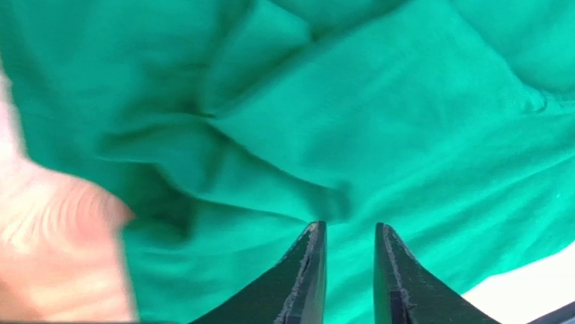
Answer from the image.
Query: Identify the one closer to the camera: the spot at column 150, row 114 or the spot at column 409, row 164.
[A] the spot at column 409, row 164 [B] the spot at column 150, row 114
Result: B
Query: In this picture, how far from the camera is the spot at column 95, row 237?
[A] 9 inches [B] 18 inches [C] 5 inches
Result: A
Query: Answer this for the image: the spot at column 473, row 319 closer to the camera than the spot at column 423, row 46?
[A] No [B] Yes
Result: B
Query: i need the depth for the spot at column 9, row 263
[A] 9 inches [B] 17 inches
Result: A
Query: Is the gap between the camera and the spot at column 256, row 291 smaller than 2 inches?
[A] Yes [B] No
Result: B
Query: Kindly provide the distance between the spot at column 473, row 319 and the spot at column 150, row 114.
[A] 7 inches [B] 11 inches
Result: A
Query: how far apart the spot at column 423, row 46 and the spot at column 409, row 164
[A] 4 inches [B] 6 inches [C] 10 inches [D] 2 inches
Result: D
